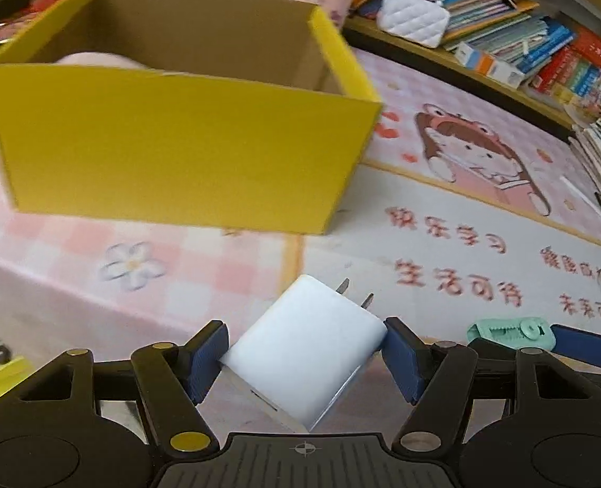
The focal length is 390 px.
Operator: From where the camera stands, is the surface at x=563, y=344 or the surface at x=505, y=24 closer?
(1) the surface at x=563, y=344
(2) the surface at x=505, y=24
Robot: 1
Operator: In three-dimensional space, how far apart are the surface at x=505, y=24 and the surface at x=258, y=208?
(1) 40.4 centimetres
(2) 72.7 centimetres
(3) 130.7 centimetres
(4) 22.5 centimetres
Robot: 2
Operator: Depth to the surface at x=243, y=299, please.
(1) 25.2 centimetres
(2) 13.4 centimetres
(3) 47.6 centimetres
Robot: 1
